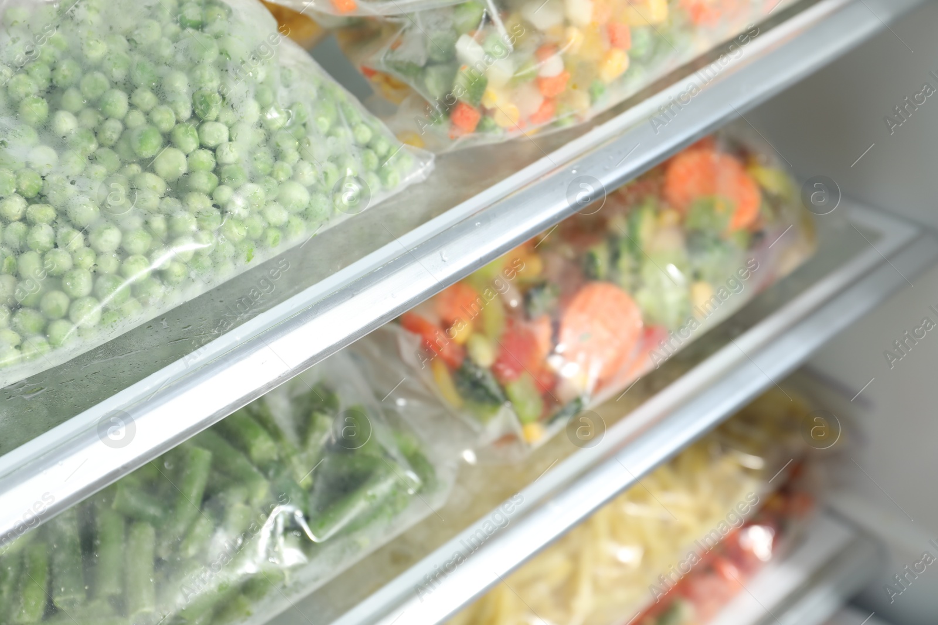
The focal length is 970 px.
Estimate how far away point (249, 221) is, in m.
0.27
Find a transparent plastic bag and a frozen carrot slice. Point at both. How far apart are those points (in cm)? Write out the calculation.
Transparent plastic bag: pixel (608, 291), depth: about 38.2 cm
Frozen carrot slice: pixel (600, 329), depth: about 37.8 cm
Offset across the image: about 1.5 cm
Depth offset = 38.2 - 37.8 = 0.4 cm
Total distance = sqrt(offset across the image^2 + depth offset^2) = sqrt(1.5^2 + 0.4^2) = 1.6 cm
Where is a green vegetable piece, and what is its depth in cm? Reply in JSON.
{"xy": [67, 562], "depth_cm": 29.1}
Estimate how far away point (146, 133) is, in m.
0.26
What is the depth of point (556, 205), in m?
0.29
